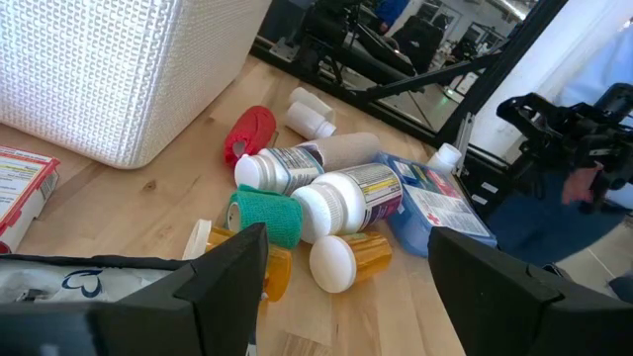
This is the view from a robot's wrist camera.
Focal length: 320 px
Which is further off, the spot at <204, 283> or the spot at <70, 248>?

the spot at <70, 248>

In this image, which is closer: the spot at <80, 97> or the spot at <258, 251>?

the spot at <258, 251>

What is the distance between the camera and the spot at <171, 228>?

21.7 cm

Can you tell how much farther the camera is from the spot at <45, 36> than from the spot at <444, 300>?

9.9 cm

How far would I have to move to get from the spot at <70, 248> to the spot at <444, 300> in a straight line?

19.8 cm

